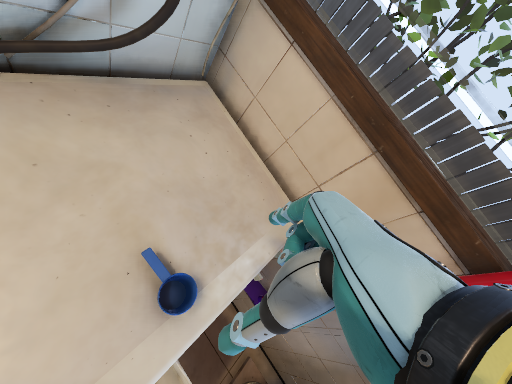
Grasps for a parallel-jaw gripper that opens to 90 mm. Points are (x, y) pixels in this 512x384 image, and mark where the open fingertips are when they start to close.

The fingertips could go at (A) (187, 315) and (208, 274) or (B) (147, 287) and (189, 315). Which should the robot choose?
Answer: B

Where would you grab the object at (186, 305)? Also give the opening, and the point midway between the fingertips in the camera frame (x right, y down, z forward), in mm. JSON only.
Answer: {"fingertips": [[151, 314], [186, 271]], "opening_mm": 70, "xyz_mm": [-130, 150, 297]}

